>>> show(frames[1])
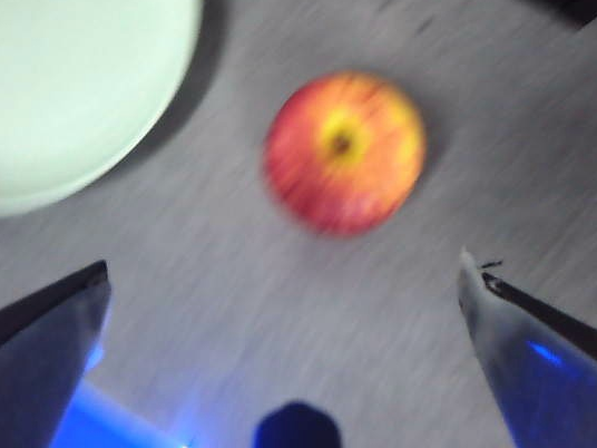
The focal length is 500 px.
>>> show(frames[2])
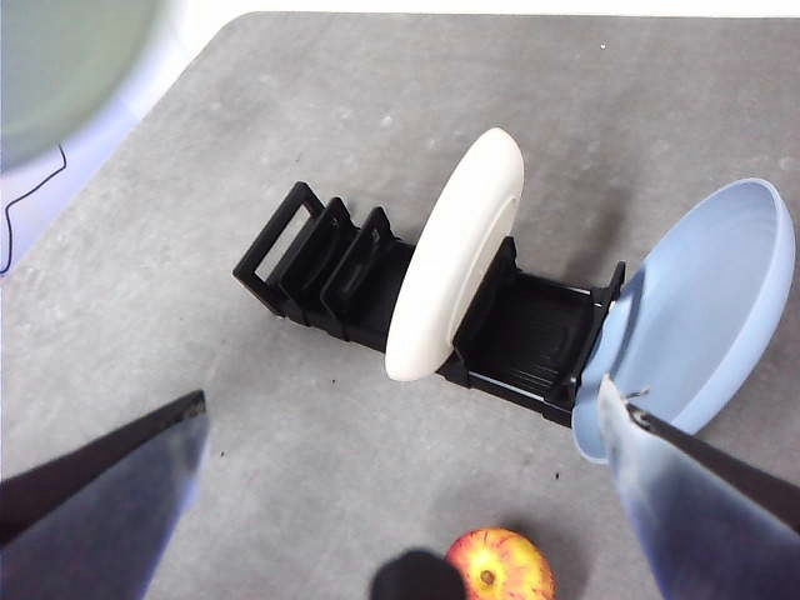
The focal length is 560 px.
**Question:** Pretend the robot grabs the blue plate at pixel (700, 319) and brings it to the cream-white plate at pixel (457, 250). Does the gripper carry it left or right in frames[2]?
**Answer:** left

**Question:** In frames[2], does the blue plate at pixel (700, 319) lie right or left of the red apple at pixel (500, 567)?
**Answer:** right

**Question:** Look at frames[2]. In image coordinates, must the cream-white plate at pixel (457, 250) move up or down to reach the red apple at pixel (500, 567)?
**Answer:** down

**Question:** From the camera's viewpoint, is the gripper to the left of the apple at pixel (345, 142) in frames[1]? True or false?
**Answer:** true

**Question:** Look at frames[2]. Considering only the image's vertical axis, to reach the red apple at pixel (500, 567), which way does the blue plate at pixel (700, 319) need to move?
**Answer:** down

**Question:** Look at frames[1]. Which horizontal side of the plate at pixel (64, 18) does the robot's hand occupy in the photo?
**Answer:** right

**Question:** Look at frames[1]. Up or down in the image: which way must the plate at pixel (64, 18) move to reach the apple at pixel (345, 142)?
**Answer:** down

